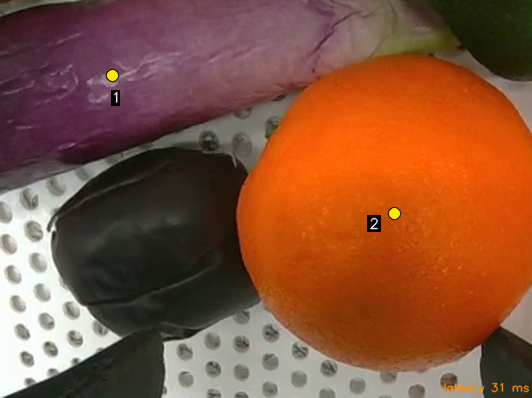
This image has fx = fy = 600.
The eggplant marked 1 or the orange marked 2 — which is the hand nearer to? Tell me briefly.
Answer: That would be the orange.
